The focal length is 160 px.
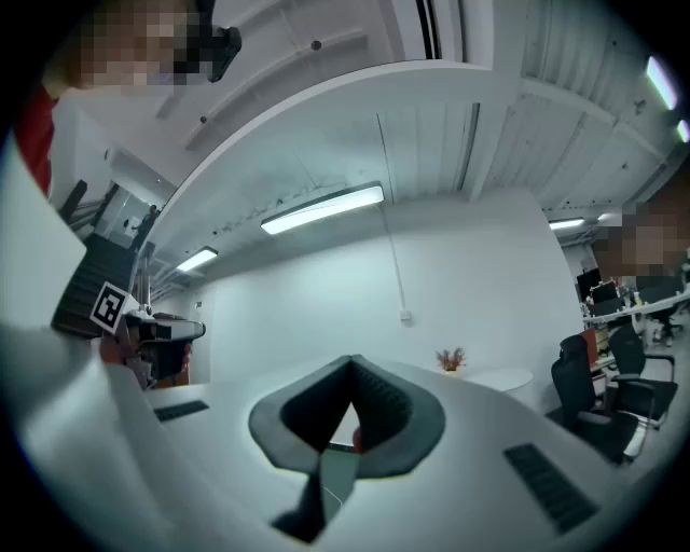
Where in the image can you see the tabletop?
(501,378)

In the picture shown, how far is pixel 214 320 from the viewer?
89.50 inches

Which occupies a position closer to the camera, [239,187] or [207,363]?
[239,187]

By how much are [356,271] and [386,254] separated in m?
0.362

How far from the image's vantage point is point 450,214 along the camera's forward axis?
1.594m

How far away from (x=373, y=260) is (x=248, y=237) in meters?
1.919

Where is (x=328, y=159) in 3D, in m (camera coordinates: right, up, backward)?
(-0.191, 1.032, -1.268)

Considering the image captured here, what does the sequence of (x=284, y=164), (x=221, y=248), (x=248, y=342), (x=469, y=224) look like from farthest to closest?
(x=221, y=248)
(x=248, y=342)
(x=469, y=224)
(x=284, y=164)

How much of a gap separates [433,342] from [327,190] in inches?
71.61

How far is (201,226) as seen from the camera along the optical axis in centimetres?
178.5

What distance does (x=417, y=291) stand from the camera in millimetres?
1460

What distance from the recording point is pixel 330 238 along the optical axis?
197.9 cm

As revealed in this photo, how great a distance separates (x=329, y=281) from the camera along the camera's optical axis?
1.792m

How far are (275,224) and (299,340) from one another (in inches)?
48.83

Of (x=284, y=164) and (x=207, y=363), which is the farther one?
(x=207, y=363)

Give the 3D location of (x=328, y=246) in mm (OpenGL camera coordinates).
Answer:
(-260, 344, -1953)

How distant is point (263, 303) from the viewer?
2009 millimetres

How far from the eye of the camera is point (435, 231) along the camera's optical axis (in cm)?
158.9
